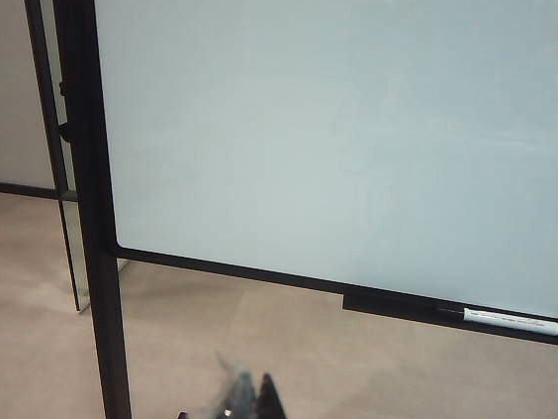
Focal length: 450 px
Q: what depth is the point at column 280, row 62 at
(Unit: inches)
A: 18.0 in
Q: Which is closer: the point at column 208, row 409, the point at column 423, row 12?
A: the point at column 423, row 12
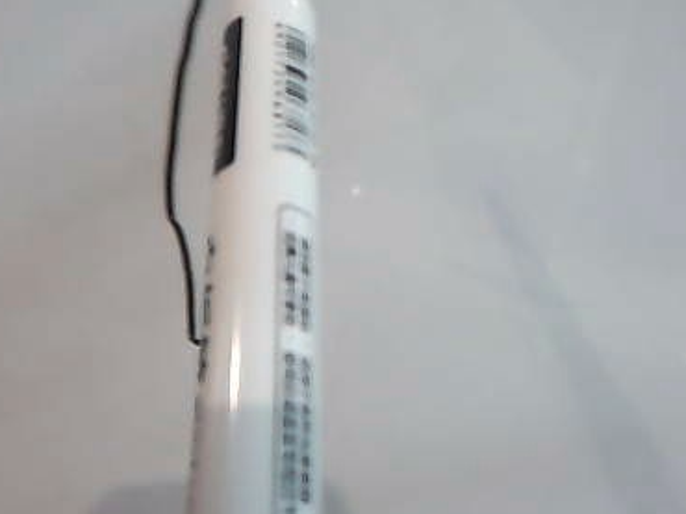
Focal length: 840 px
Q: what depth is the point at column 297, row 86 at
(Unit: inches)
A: 4.9 in
